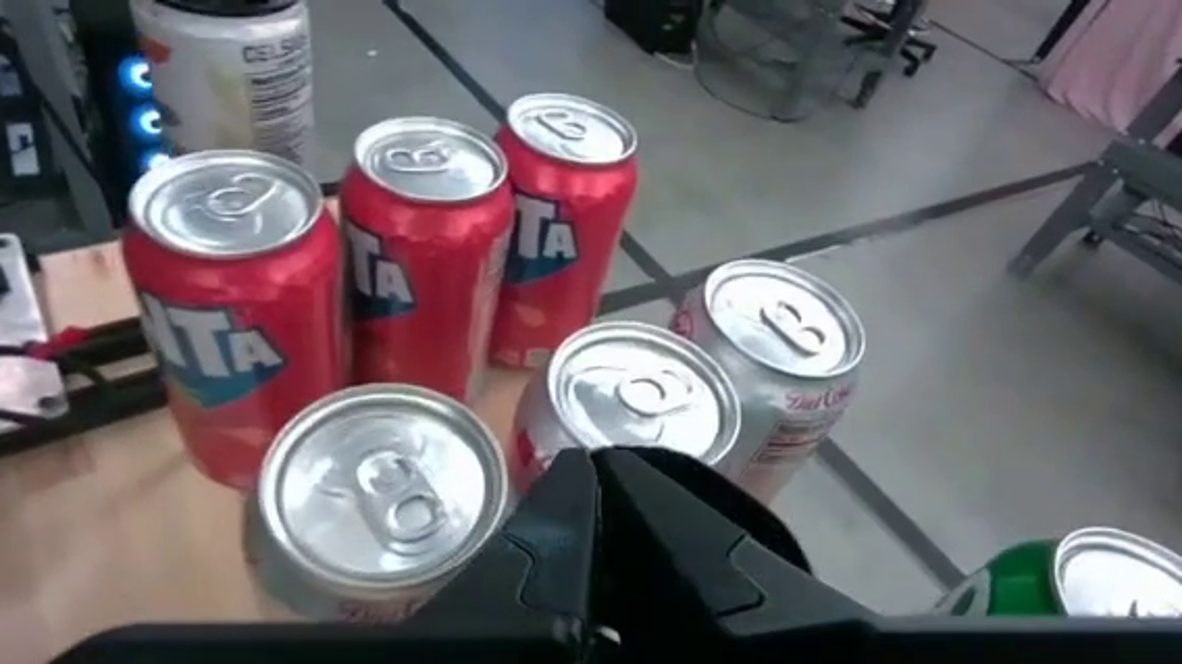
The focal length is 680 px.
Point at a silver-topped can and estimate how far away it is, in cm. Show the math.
Pixel: (627, 388)
Edge pixels: (516, 412), (736, 392)
Size in the image = sqrt((736 - 516)^2 + (412 - 392)^2) = 221 px
Physical size ≈ 6.2 cm
Depth = focal length * physical size / size in the image = 680 * 6.2 / 221 = 19.1 cm
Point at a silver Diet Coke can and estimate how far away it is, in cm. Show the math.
Pixel: (766, 315)
Edge pixels: (738, 261), (817, 442)
Size in the image = sqrt((817 - 738)^2 + (442 - 261)^2) = 197 px
Physical size ≈ 6.6 cm
Depth = focal length * physical size / size in the image = 680 * 6.6 / 197 = 22.8 cm
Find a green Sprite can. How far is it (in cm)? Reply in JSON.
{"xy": [1103, 573], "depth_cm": 17.1}
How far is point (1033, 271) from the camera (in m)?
2.46
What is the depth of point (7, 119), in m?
1.48
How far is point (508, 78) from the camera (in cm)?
276.3
